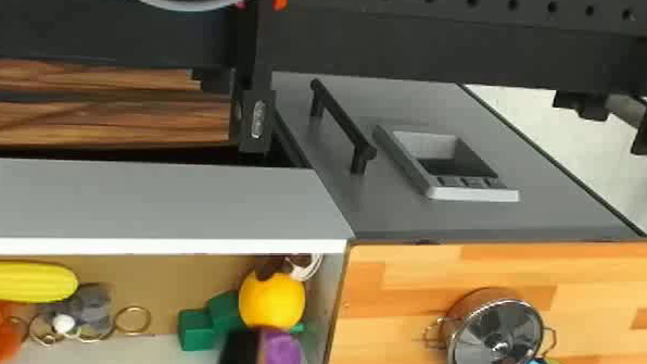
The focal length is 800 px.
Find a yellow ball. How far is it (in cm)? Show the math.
Position in the image: (269, 298)
Opposite edges: (239, 301), (304, 301)
Apparent span = 304 - 239 = 65 px
Real span: about 6.3 cm
Depth = focal length * real span / apparent span = 800 * 6.3 / 65 = 77.5 cm
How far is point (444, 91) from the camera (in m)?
1.15
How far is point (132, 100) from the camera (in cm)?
92.1
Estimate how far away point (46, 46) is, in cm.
39.4
